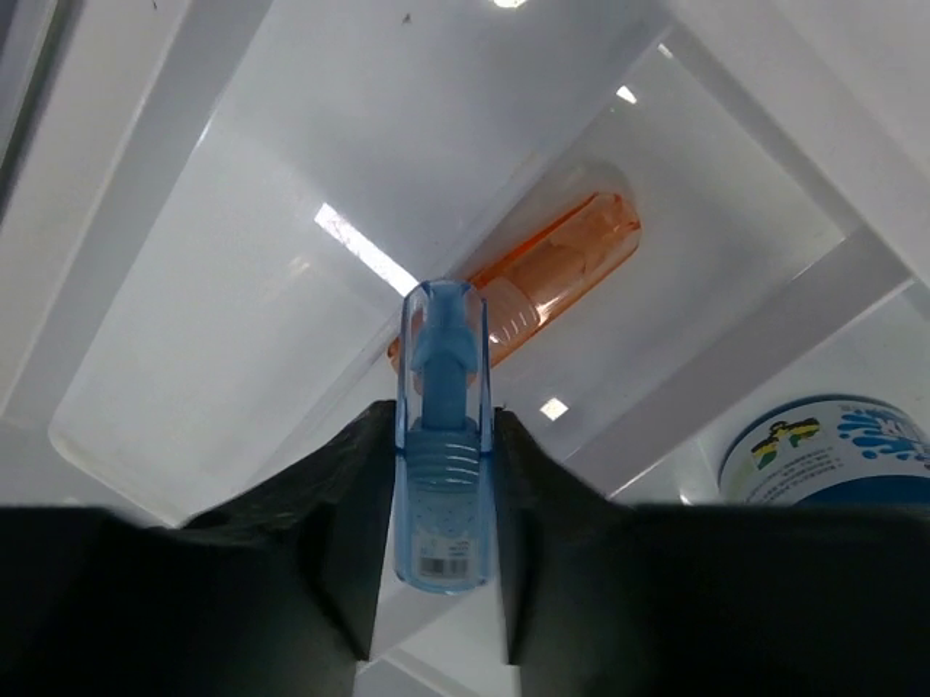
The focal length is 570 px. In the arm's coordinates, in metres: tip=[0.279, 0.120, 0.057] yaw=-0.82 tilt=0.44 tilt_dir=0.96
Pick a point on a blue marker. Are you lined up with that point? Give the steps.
Blue marker: at (443, 507)
Going straight down, the gripper lands at: (441, 417)
Error right in the image ~ 0.003 m
Error up in the image ~ -0.014 m
Image right, in the arm's axes = (cos(yaw), sin(yaw)) = (cos(-0.82), sin(-0.82)) = (0.682, -0.731)
Image up, in the arm's axes = (-sin(yaw), cos(yaw)) = (0.731, 0.682)
Move = error right * image right + error up * image up = 0.003 * (0.682, -0.731) + (-0.014) * (0.731, 0.682) = (-0.008, -0.012) m
Goal = tip + move = (0.279, 0.120) + (-0.008, -0.012) = (0.271, 0.108) m
Distance to move = sqrt((-0.008)**2 + (-0.012)**2) = 0.014 m
Lined up (within 0.02 m)? 0.014 < 0.02, so yes
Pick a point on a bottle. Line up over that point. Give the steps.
Bottle: at (541, 276)
Going straight down, the gripper lands at: (441, 417)
Error right in the image ~ 0.025 m
Error up in the image ~ 0.028 m
Image right, in the arm's axes = (cos(yaw), sin(yaw)) = (cos(-0.82), sin(-0.82)) = (0.682, -0.731)
Image up, in the arm's axes = (-sin(yaw), cos(yaw)) = (0.731, 0.682)
Move = error right * image right + error up * image up = 0.025 * (0.682, -0.731) + 0.028 * (0.731, 0.682) = (0.038, 0.001) m
Goal = tip + move = (0.279, 0.120) + (0.038, 0.001) = (0.317, 0.121) m
Distance to move = sqrt(0.038**2 + 0.001**2) = 0.038 m
Lined up before moving (within 0.02 m)? 0.038 >= 0.02, so no
